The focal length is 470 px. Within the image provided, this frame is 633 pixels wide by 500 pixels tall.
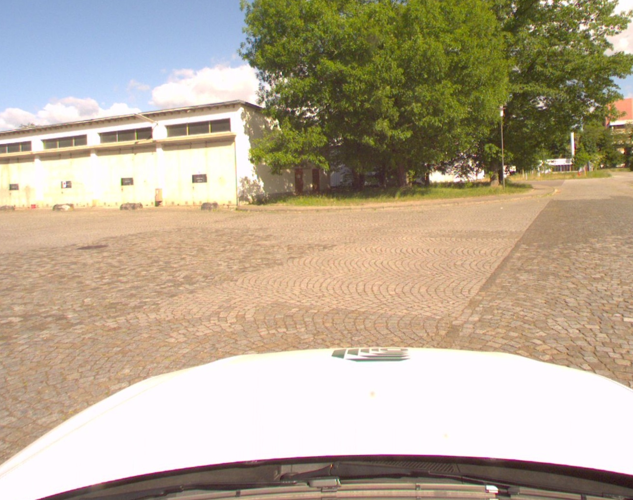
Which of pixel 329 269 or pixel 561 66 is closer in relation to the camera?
pixel 329 269

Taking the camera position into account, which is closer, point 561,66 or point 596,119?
point 561,66

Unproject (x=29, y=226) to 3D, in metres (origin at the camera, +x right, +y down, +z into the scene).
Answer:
(-12.24, -1.16, 21.57)

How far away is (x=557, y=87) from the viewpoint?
29416 mm

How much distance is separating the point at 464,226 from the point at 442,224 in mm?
854

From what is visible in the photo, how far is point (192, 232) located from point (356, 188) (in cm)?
1916

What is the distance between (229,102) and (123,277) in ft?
61.4

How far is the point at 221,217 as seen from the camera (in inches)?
810

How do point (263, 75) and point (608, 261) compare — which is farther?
point (263, 75)

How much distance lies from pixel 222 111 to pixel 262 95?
2.91 m

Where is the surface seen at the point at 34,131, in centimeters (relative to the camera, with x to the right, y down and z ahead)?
(-1963, -835, 3411)

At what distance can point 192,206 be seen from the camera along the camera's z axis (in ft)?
91.3

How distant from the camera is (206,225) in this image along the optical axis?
55.8 ft

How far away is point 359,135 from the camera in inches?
862

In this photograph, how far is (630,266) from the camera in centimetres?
649

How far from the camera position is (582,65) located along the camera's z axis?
26.4 m

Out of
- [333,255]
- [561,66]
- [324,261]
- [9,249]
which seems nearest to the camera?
[324,261]

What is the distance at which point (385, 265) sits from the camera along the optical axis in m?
7.80

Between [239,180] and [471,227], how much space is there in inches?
639

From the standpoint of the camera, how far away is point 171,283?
7386 mm

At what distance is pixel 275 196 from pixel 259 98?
624cm

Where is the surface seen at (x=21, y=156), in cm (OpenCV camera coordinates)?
(-2094, -678, 3518)

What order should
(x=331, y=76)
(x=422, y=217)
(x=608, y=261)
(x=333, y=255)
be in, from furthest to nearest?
(x=331, y=76) > (x=422, y=217) > (x=333, y=255) > (x=608, y=261)
